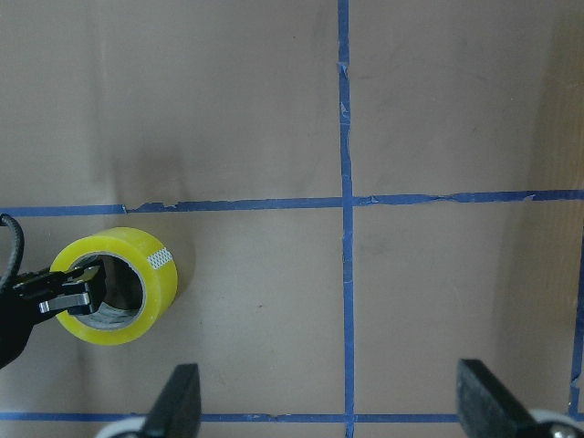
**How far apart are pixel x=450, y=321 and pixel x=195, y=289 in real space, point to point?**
About 269mm

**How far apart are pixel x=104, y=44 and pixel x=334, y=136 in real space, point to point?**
About 244mm

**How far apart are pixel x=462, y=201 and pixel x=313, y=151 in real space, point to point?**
About 155mm

